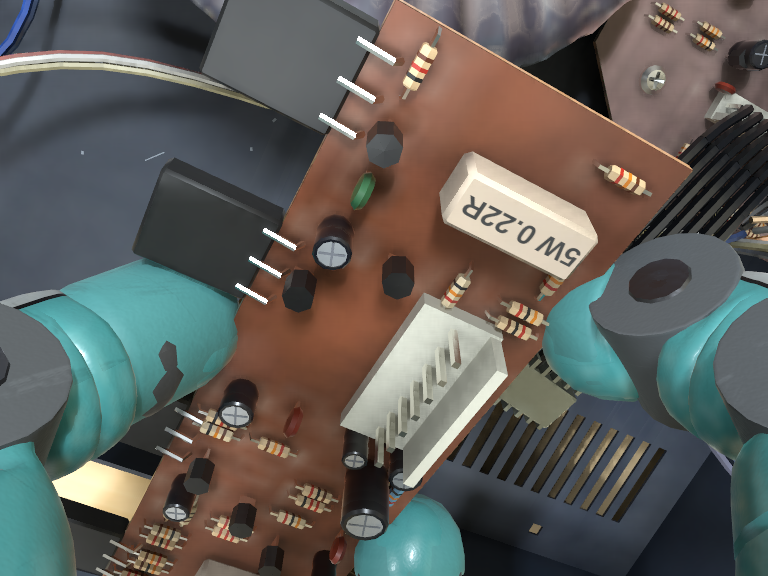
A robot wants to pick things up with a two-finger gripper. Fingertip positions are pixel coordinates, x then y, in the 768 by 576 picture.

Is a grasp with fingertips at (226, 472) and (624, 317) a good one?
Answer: No

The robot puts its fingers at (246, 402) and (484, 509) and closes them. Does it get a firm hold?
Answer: Yes

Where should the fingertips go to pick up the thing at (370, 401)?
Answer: [[296, 383], [504, 444]]

